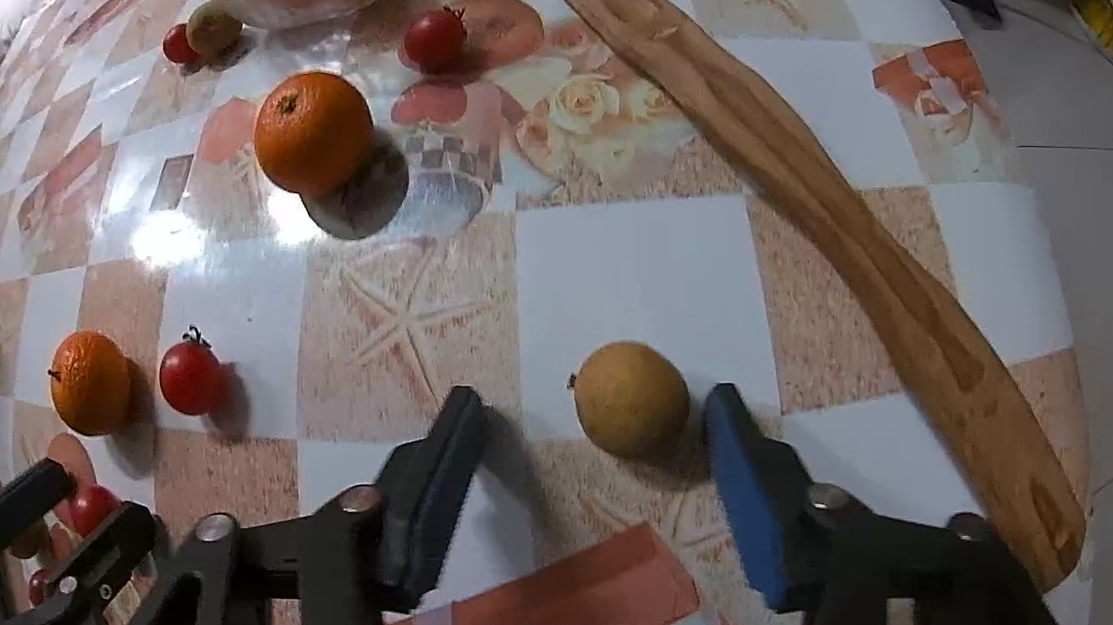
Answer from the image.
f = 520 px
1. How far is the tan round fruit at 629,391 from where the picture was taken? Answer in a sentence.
The depth at the tan round fruit at 629,391 is 10.5 centimeters.
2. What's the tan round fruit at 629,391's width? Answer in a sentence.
In reality, the tan round fruit at 629,391 is 2.4 centimeters wide.
